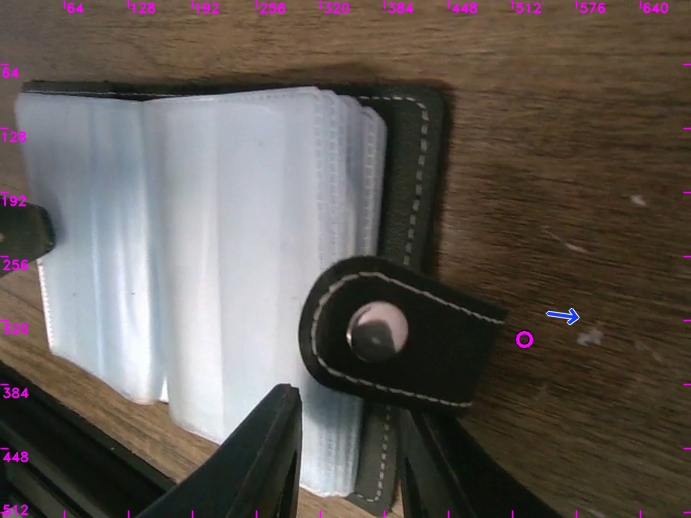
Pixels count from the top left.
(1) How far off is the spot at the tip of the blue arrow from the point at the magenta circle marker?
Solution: 1 centimeter.
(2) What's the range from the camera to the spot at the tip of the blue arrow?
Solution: 8 centimeters.
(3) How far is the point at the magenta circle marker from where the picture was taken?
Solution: 8 centimeters.
